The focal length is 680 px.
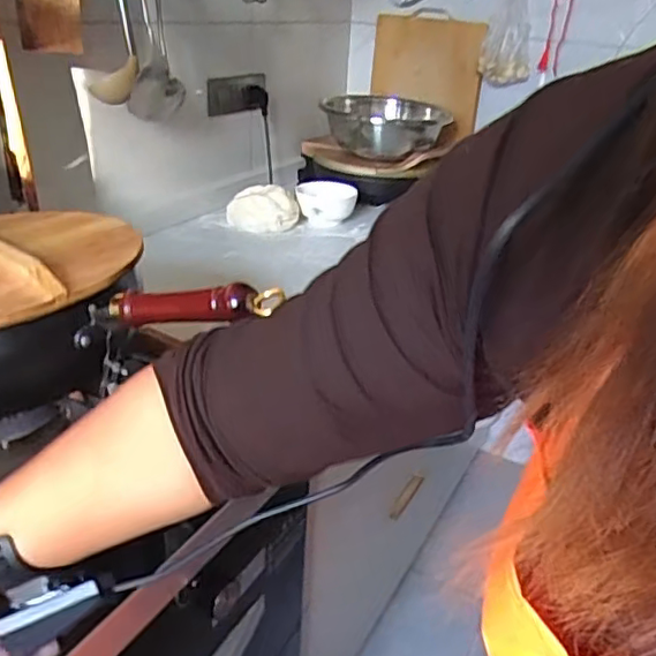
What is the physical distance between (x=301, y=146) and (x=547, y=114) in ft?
4.96

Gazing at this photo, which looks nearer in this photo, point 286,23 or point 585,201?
point 585,201

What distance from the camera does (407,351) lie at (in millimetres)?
303

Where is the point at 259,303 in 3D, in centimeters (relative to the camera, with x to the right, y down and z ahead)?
(-5.1, -1.8, 51.3)

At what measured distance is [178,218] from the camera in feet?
4.52

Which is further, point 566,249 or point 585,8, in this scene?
point 585,8

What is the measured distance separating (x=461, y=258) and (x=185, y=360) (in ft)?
0.63

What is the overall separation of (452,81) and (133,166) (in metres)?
0.86

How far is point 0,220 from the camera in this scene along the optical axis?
2.482 feet

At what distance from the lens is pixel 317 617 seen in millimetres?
1438

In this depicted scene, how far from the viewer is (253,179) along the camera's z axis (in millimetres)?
1571

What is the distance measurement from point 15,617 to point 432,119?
137.3cm

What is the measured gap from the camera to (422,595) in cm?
155.8

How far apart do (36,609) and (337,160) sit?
137.5cm

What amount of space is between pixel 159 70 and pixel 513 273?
1.01m

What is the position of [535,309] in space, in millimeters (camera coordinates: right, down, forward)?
(78, -7, 251)

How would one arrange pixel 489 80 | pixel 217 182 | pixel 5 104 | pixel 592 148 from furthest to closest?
pixel 489 80, pixel 217 182, pixel 5 104, pixel 592 148

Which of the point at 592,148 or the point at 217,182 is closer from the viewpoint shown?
the point at 592,148

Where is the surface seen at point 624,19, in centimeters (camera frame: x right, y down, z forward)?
(65.4, -68.2, 147.2)

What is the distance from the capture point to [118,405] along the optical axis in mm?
418

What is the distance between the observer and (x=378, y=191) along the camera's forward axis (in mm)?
1572

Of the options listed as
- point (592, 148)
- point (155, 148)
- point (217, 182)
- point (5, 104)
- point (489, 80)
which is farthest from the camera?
point (489, 80)

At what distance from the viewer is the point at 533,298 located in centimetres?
25.1
